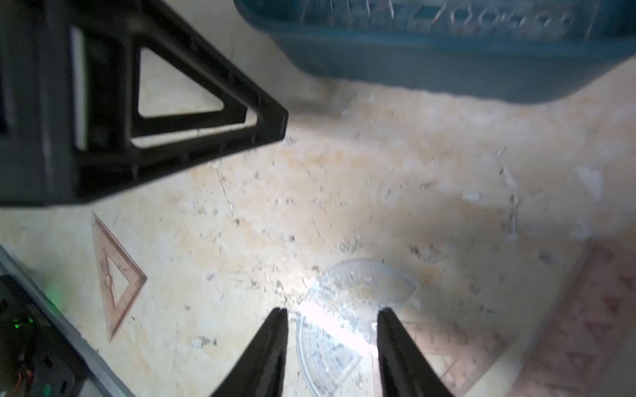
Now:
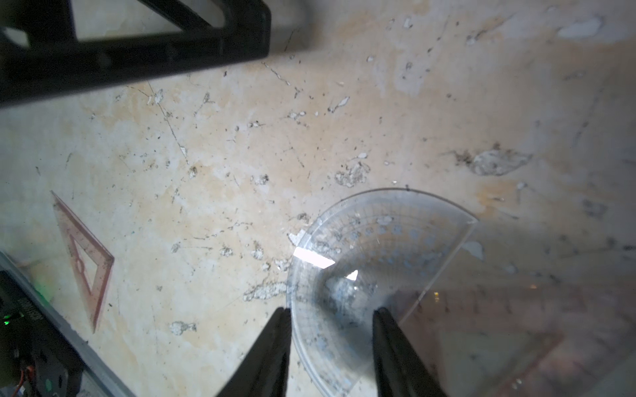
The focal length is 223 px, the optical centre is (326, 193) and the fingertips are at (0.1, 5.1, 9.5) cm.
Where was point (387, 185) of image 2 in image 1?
[371, 257]
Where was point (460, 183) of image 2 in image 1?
[412, 264]
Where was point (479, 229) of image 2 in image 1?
[420, 292]
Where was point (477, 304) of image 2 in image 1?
[416, 336]
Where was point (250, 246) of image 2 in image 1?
[273, 283]
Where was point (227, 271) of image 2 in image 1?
[252, 300]
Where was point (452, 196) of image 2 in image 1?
[407, 270]
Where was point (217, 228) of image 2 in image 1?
[248, 266]
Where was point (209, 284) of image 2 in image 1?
[234, 308]
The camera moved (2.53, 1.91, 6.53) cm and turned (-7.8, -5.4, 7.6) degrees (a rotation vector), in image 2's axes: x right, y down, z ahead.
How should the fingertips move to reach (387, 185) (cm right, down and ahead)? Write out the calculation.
In image 1: (371, 257)
Lens distortion: small, but non-square pixels can throw off triangulation
Depth by eye ≈ 9.7 cm
Right of the camera = (x − centre x) × depth ÷ focal length = (387 − 326) × 9.7 ÷ 223 = 2.7 cm
Down from the camera = (y − centre y) × depth ÷ focal length = (185 − 193) × 9.7 ÷ 223 = -0.3 cm
From the fingertips = (right, down, depth) − fingertips = (2.7, -0.3, 9.7) − (0.1, 5.1, 9.5) = (2.6, -5.4, 0.2) cm
Between the fingers? no
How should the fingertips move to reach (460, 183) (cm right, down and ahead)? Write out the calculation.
In image 1: (412, 264)
Lens distortion: small, but non-square pixels can throw off triangulation
Depth by eye ≈ 8.7 cm
Right of the camera = (x − centre x) × depth ÷ focal length = (460 − 326) × 8.7 ÷ 223 = 5.2 cm
Down from the camera = (y − centre y) × depth ÷ focal length = (183 − 193) × 8.7 ÷ 223 = -0.4 cm
From the fingertips = (right, down, depth) − fingertips = (5.2, -0.4, 8.7) − (0.1, 5.1, 9.5) = (5.1, -5.5, -0.8) cm
Between the fingers? no
